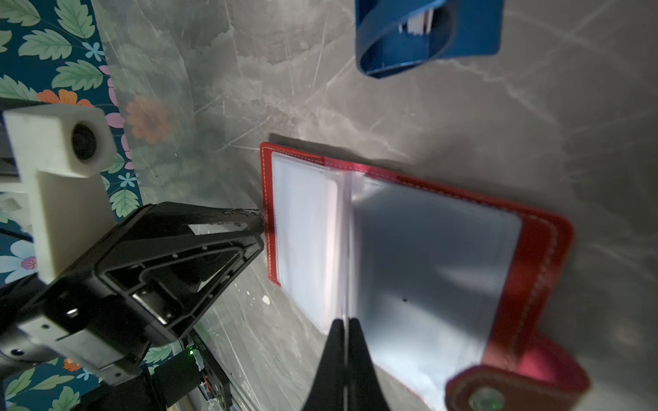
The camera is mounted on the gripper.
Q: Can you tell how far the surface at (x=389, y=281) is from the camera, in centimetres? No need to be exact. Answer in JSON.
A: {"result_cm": 11}
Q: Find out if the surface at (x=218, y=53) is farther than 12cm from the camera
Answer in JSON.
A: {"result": true}
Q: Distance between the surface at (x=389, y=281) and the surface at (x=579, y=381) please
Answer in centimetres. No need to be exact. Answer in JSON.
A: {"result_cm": 7}
